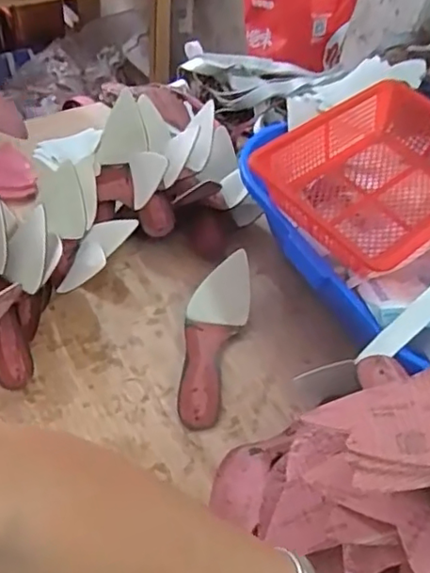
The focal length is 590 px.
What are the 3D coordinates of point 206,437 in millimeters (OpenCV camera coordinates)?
(-11, 187, 741)

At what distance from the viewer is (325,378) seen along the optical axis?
2.427ft

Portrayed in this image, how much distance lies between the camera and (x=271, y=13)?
4.061ft

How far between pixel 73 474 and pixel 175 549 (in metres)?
0.086

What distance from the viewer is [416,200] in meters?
0.848

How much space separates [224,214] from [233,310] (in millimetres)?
213

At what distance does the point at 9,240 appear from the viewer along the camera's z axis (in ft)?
2.595

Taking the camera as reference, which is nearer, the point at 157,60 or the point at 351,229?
the point at 351,229

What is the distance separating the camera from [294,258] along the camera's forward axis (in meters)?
0.753

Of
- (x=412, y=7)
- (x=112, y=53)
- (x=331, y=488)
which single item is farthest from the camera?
(x=112, y=53)

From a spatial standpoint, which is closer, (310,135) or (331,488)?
(331,488)

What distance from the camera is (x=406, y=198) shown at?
84.0 centimetres

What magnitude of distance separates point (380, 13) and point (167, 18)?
1185 mm

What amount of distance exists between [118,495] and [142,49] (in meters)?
2.738

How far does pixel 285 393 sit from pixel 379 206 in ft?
0.943

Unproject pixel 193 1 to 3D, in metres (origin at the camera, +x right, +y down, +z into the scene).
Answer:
(-0.086, -1.134, 2.299)

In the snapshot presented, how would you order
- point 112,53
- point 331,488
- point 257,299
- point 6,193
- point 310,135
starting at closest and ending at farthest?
point 331,488
point 310,135
point 257,299
point 6,193
point 112,53

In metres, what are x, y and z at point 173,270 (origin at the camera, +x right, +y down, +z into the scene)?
(-0.066, -0.026, 0.933)

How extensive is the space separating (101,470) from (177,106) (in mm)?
1019

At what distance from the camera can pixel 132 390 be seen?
773 mm

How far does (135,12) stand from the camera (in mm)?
2576

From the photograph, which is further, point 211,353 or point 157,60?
point 157,60

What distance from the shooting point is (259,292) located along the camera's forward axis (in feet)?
2.995
